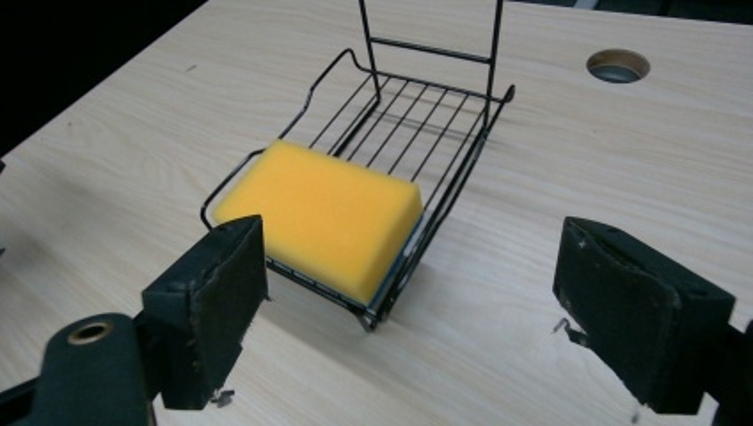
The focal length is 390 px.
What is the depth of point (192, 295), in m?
0.064
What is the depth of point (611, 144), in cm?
29.2
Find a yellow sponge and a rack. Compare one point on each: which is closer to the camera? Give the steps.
Yellow sponge: at (338, 210), depth: about 21.3 cm
Rack: at (409, 128), depth: about 34.1 cm
Compare the depths: 21.3 < 34.1
Closer: yellow sponge
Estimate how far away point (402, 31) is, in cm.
42.9
